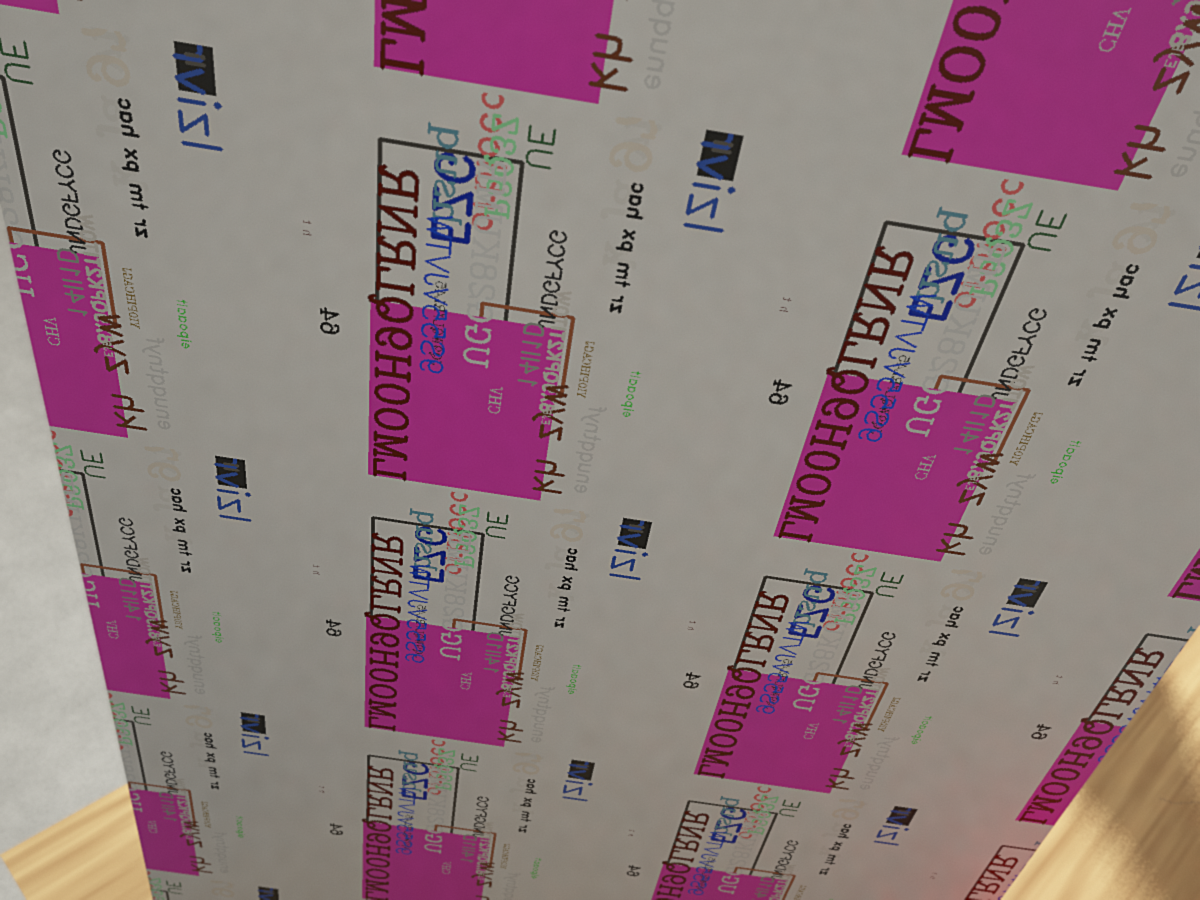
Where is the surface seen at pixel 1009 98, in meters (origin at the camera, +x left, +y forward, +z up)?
(-0.049, 0.130, 0.042)

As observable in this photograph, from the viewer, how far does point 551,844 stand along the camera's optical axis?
23.6cm

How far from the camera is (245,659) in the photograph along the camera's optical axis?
204 millimetres

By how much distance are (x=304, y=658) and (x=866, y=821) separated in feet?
0.385

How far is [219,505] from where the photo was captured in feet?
0.591

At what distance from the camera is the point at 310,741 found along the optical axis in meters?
0.219

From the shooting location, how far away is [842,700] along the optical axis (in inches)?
7.88

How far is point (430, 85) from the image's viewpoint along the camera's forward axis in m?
0.134

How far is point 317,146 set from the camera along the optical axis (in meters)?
0.140

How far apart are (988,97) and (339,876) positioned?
8.36 inches

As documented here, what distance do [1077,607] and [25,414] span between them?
1.639 metres

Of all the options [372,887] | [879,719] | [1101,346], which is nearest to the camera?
[1101,346]

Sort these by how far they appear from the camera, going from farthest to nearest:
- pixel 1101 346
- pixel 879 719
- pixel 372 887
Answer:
1. pixel 372 887
2. pixel 879 719
3. pixel 1101 346

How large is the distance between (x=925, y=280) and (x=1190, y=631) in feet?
0.281

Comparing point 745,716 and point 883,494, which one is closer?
point 883,494

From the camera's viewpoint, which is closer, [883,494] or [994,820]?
[883,494]

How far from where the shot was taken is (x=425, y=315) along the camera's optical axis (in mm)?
154

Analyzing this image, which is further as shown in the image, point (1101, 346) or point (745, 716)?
point (745, 716)

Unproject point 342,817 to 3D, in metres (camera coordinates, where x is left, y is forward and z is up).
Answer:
(0.055, 0.235, -0.079)

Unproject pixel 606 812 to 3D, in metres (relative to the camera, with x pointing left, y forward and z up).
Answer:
(-0.001, 0.227, -0.075)

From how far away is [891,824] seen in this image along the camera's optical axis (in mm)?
223

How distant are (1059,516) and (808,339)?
2.06 inches

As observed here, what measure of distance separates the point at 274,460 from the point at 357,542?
2.0 centimetres
